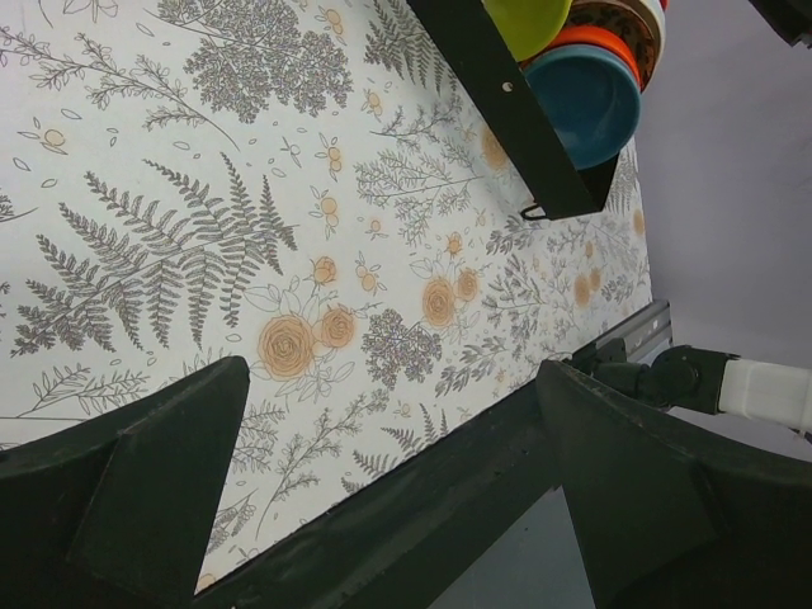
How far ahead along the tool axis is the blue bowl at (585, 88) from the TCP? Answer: That'd be 33.4 centimeters.
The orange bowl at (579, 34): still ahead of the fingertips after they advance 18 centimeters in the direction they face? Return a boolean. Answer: true
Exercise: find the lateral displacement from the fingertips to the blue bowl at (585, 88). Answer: About 16.1 centimeters right, I think.
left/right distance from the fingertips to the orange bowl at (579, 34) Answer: 15.0 centimeters right, more or less.
